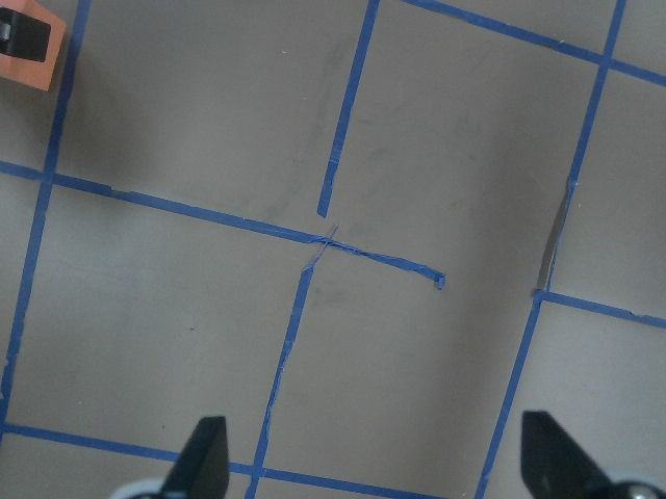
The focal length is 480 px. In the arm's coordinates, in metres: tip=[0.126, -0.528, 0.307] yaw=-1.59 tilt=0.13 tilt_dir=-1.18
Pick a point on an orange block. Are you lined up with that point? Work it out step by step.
Orange block: at (33, 73)
Spot straight below the gripper: (310, 291)
Gap right in the image ≈ -0.218 m
Gap up in the image ≈ 0.191 m
Image right, in the arm's axes = (cos(yaw), sin(yaw)) = (cos(-1.59), sin(-1.59)) = (-0.019, -1.000)
Image up, in the arm's axes = (-sin(yaw), cos(yaw)) = (1.000, -0.019)
Move = gap right × image right + gap up × image up = -0.218 × (-0.019, -1.000) + 0.191 × (1.000, -0.019) = (0.195, 0.214) m
New position = tip + move = (0.126, -0.528) + (0.195, 0.214) = (0.321, -0.314) m
Distance to move = √(0.195² + 0.214²) = 0.290 m
Lined up (within 0.02 m)? 0.290 ≥ 0.02, so no
